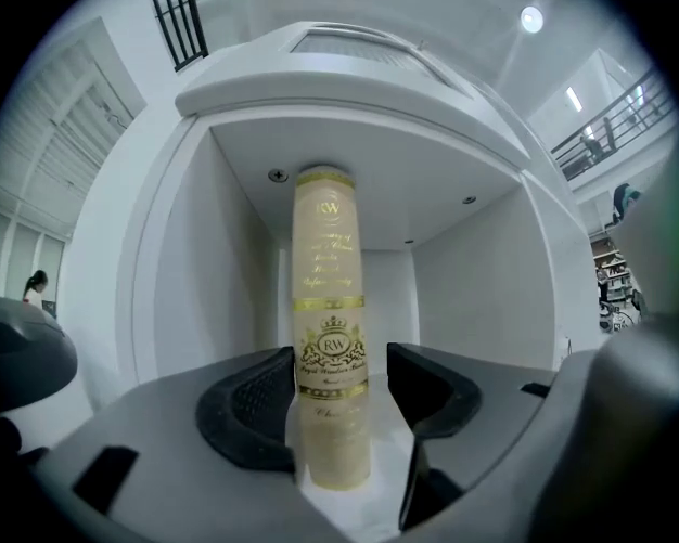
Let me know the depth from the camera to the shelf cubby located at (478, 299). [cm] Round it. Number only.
15
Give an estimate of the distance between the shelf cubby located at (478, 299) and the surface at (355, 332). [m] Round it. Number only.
0.17
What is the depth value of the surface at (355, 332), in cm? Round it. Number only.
9
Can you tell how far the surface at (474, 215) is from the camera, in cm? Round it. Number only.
15
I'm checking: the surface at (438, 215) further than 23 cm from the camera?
No
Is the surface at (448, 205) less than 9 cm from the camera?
No
